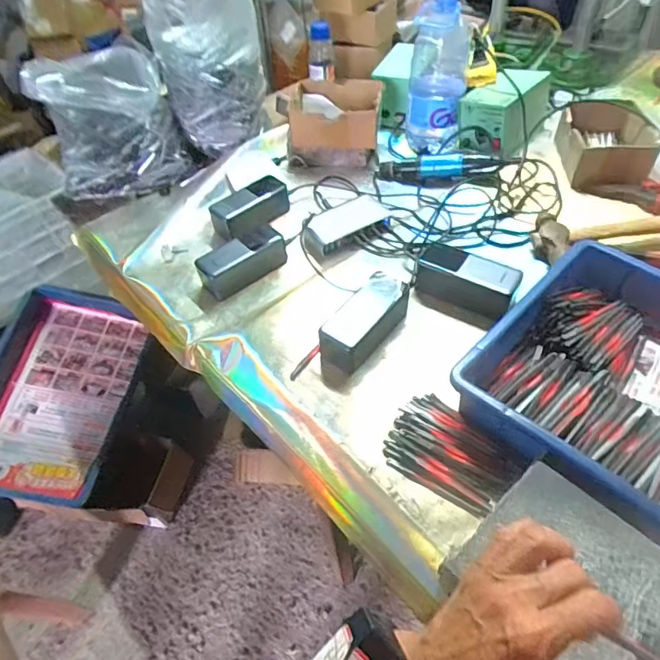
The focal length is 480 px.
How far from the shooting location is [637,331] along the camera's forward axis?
56.6 cm

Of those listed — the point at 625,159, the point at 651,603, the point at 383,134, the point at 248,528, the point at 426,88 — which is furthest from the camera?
the point at 248,528

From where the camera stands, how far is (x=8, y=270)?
4.314 ft

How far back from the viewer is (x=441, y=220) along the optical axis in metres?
0.713

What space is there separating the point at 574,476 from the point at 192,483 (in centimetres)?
84.5

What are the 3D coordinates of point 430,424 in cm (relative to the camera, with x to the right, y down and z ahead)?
(10.7, 10.1, 51.0)

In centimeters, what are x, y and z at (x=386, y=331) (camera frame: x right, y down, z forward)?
(7.0, 0.1, 59.6)

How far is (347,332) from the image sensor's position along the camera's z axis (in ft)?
1.845

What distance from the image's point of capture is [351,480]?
0.508 m

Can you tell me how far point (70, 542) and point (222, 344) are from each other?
674 millimetres

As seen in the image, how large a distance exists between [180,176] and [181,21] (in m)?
0.244

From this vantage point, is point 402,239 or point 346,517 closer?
point 346,517

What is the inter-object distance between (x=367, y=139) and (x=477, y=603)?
2.483ft

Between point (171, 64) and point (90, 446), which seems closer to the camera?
point (171, 64)

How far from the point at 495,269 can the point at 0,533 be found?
1072 mm

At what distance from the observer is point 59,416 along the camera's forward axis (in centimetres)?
97.6

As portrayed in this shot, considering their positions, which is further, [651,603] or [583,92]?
[583,92]

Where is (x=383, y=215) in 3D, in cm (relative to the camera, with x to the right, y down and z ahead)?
(8.4, -18.1, 75.4)

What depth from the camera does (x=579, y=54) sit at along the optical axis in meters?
0.974

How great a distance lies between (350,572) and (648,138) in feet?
2.994

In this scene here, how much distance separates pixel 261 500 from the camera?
1.023m

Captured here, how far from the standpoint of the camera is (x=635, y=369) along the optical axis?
0.553 meters

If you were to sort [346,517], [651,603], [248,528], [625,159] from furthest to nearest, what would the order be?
[248,528] > [625,159] > [346,517] > [651,603]
